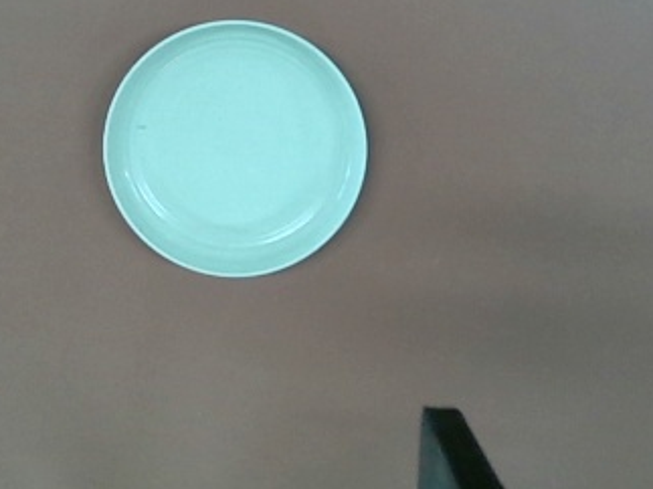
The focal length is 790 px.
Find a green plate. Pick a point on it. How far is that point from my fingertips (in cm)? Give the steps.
Where the fingertips would meet: pixel (198, 425), depth ≈ 16.4 cm
Green plate: pixel (235, 148), depth ≈ 61.1 cm
Forward = object depth - fingertip depth = 61.1 - 16.4 = 44.7 cm
Right of the fingertips ≈ 0.0 cm
Down from the fingertips ≈ -5.4 cm
Distance = √(forward² + right² + down²) = √(44.7² + 0.0² + (-5.4)²) = 45.0 cm
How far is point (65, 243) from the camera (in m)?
0.64
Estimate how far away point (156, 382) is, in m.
0.66
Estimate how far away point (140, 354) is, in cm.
65.9
